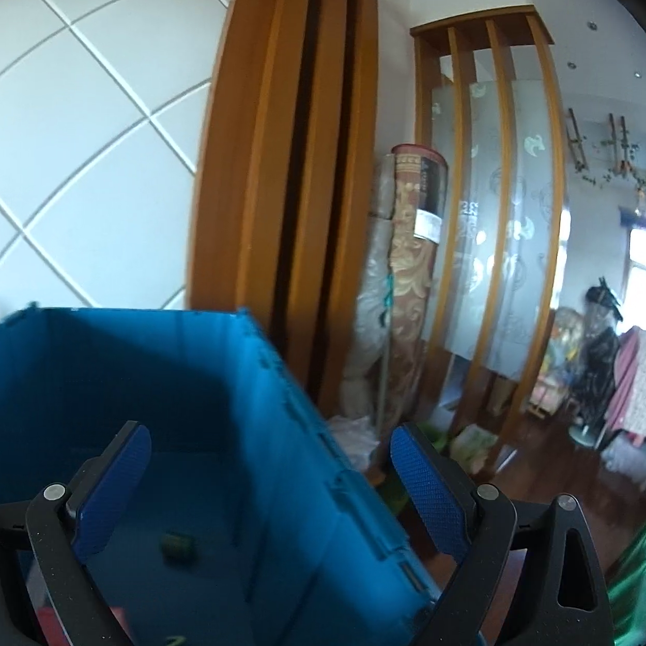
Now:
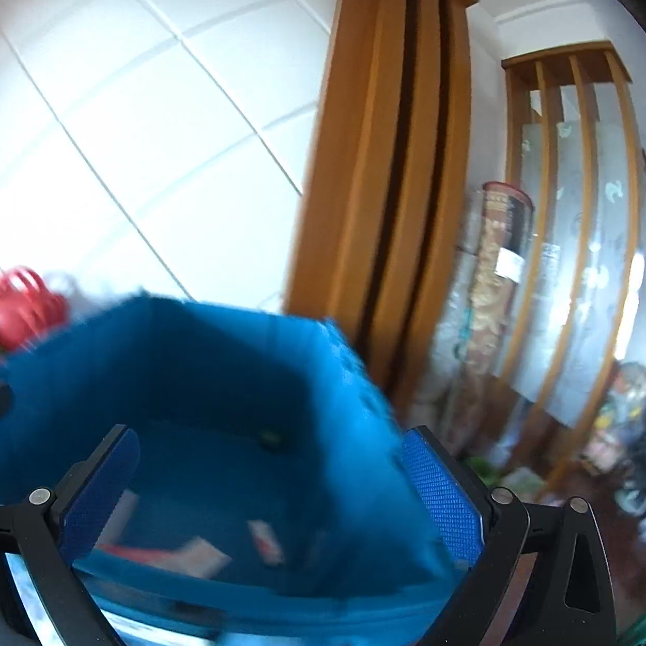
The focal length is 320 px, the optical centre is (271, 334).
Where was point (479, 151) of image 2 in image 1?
[386, 117]
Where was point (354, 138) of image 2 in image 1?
[252, 110]
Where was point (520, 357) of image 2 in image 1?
[449, 317]
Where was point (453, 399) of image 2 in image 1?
[386, 370]
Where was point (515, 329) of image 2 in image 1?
[439, 290]
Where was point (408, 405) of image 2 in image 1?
[339, 384]
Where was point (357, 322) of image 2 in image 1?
[270, 303]
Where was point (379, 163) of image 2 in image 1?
[279, 133]
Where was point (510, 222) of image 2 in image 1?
[425, 183]
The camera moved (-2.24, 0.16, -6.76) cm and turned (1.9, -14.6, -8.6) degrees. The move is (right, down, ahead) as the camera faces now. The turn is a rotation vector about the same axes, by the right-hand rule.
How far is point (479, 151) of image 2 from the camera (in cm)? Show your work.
Same point in image 1: (386, 117)
Lens distortion: too large to triangulate
Estimated depth ≈ 88.7 cm
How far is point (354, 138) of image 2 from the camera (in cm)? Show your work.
Same point in image 1: (252, 110)
Lens distortion: too large to triangulate
Estimated depth ≈ 70.1 cm
